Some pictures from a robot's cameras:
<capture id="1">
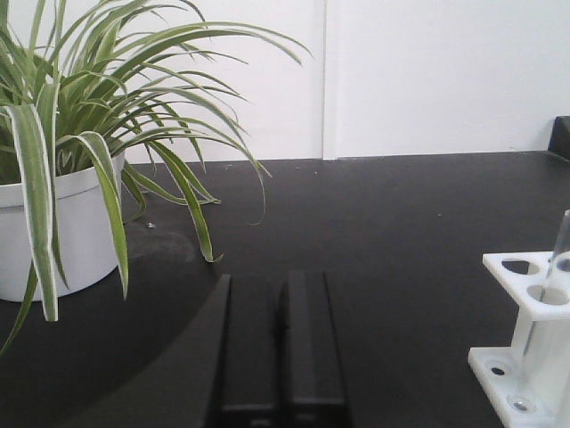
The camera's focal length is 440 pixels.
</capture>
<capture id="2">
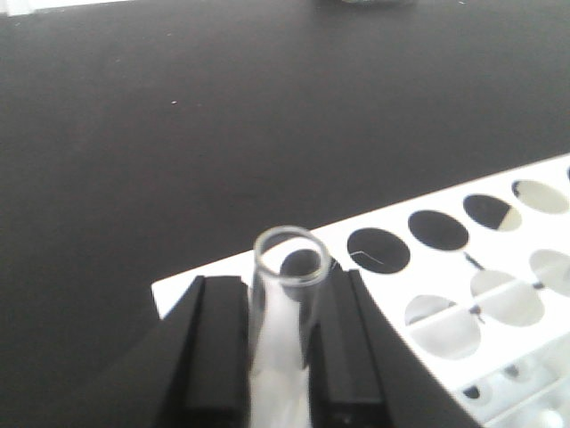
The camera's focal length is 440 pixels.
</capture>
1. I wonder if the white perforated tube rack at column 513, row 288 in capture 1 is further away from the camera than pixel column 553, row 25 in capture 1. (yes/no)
no
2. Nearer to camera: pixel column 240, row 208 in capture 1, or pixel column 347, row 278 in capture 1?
pixel column 347, row 278 in capture 1
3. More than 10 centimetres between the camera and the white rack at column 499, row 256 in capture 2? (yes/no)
yes
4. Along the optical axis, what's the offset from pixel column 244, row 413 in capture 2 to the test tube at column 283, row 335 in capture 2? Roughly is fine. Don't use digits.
two centimetres
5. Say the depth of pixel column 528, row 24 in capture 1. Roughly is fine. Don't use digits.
seventy-seven centimetres
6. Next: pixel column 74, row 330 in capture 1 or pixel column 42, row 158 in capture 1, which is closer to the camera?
pixel column 42, row 158 in capture 1
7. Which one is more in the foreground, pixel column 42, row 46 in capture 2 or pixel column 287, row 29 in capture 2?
pixel column 42, row 46 in capture 2
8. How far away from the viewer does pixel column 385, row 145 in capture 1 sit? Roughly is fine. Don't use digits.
eighty-four centimetres
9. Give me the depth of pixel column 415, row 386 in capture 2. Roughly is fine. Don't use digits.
seven centimetres
